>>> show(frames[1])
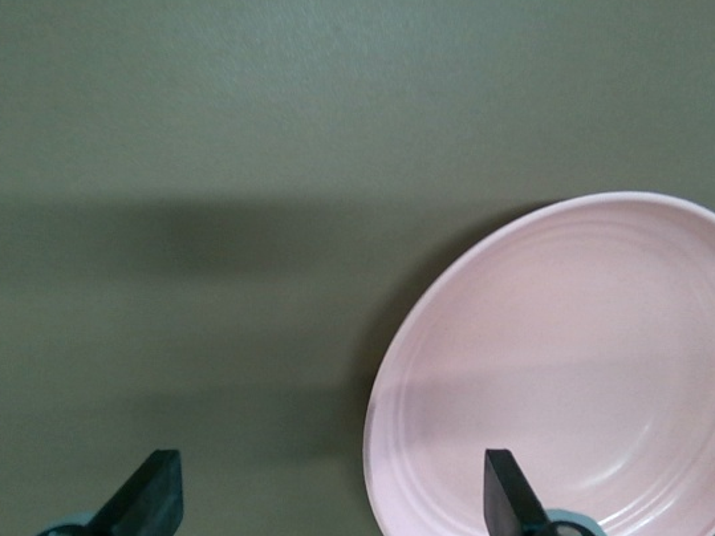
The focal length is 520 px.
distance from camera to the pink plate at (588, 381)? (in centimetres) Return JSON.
{"estimate_cm": 23.6}
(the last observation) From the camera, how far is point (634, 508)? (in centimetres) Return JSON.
{"estimate_cm": 25.6}
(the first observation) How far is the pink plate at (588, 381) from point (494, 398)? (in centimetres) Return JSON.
{"estimate_cm": 4.6}
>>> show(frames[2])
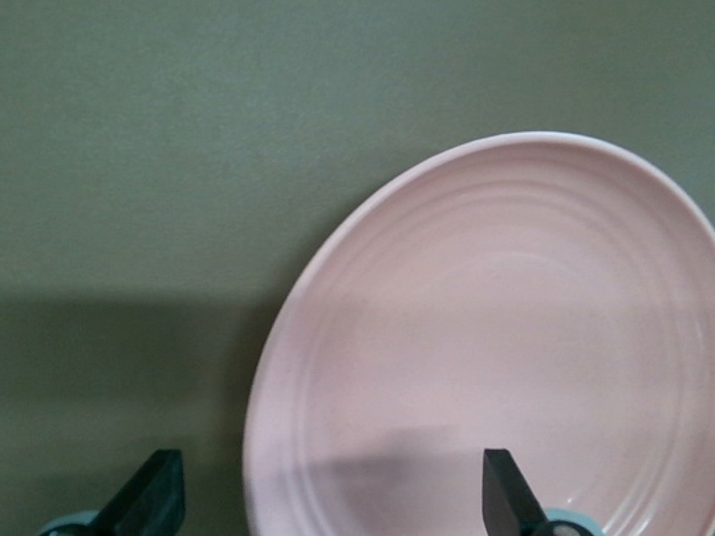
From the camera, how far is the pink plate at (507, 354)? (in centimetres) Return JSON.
{"estimate_cm": 19.2}
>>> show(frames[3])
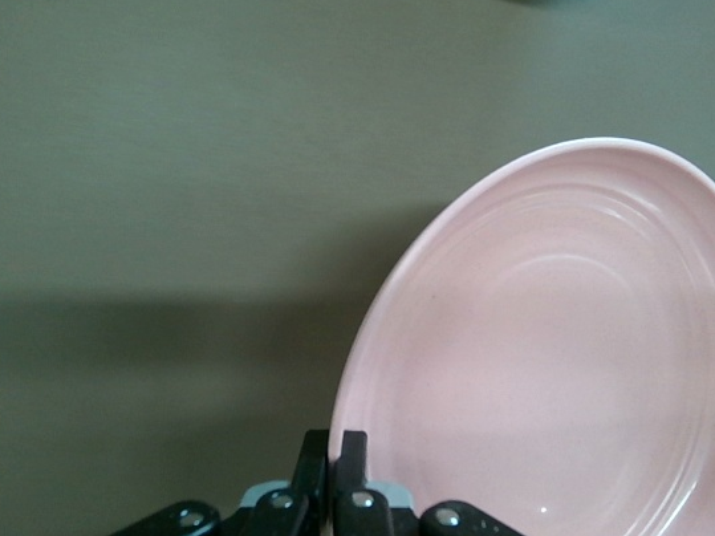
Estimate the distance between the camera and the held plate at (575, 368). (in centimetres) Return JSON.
{"estimate_cm": 18.9}
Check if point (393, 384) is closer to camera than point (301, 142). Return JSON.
{"estimate": true}
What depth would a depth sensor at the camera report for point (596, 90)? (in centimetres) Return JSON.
{"estimate_cm": 27.3}
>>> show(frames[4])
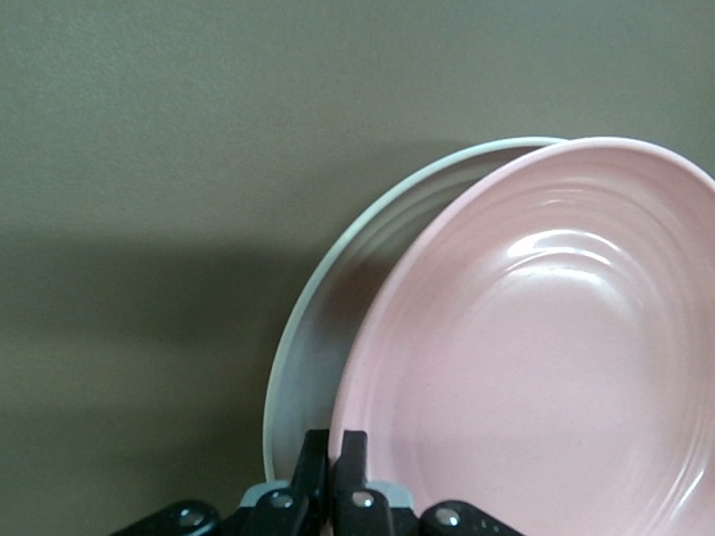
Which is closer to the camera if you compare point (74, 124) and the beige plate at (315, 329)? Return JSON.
{"estimate": "point (74, 124)"}
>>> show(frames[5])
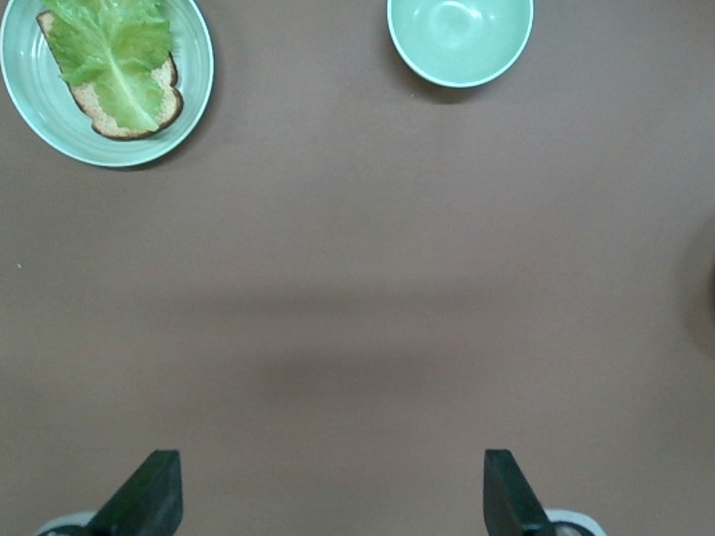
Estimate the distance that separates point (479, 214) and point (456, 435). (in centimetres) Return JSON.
{"estimate_cm": 25.3}
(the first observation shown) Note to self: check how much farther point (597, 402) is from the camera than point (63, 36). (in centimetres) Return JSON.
{"estimate_cm": 7.0}
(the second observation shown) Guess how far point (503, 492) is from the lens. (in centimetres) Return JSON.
{"estimate_cm": 12.4}
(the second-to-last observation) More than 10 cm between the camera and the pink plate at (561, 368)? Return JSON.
{"estimate": true}
